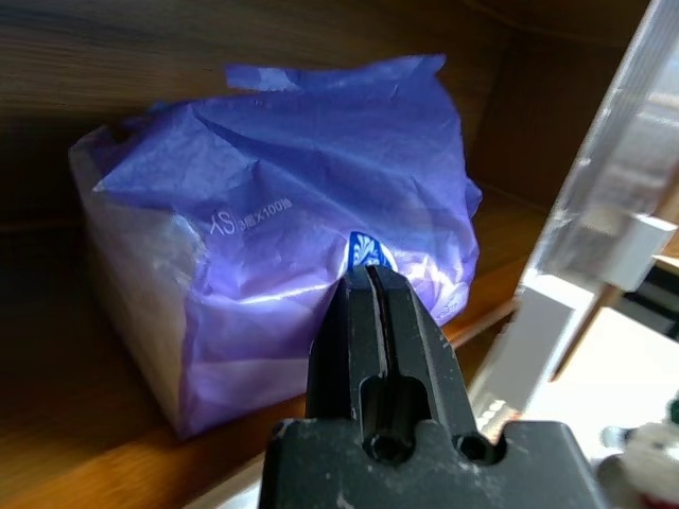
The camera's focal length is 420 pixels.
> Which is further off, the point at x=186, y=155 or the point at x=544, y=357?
I think the point at x=544, y=357.
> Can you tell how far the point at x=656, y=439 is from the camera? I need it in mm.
385 millimetres from the camera.
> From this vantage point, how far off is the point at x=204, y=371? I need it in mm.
It's about 96 millimetres away.
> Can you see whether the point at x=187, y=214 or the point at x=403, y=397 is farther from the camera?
The more distant is the point at x=187, y=214.
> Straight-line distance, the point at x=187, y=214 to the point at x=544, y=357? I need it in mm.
roughly 166 millimetres
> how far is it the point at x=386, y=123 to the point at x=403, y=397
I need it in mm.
Close to 98 millimetres.
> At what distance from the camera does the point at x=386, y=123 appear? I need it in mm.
I'd say 141 millimetres.
